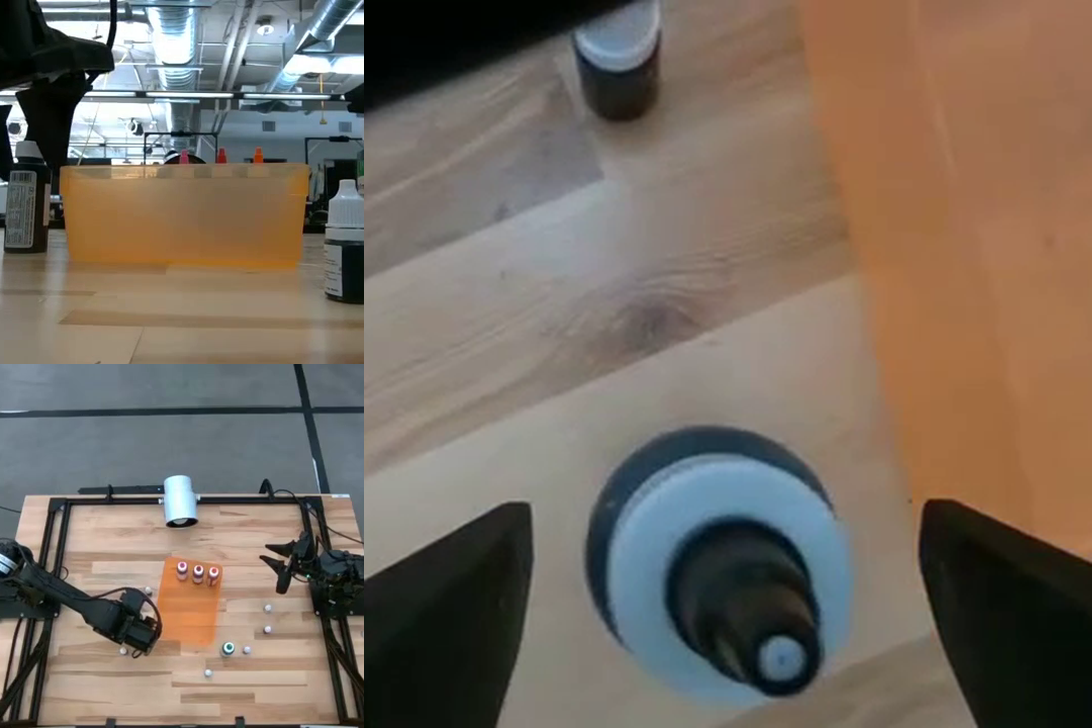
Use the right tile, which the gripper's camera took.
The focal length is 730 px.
Where's the small white-capped dark bottle seen at (x=619, y=77) relative to you, gripper frame, all three ways? Report lengths in inches. No need to be exact. Leave out the unit. Positive means right and down and forward.
Answer: (-1, -3, 3)
